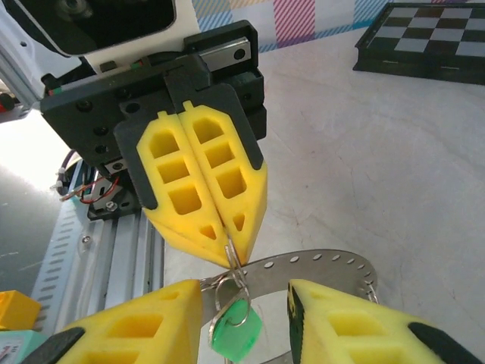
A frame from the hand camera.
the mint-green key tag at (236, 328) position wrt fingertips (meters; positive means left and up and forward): (+0.003, -0.028, +0.010)
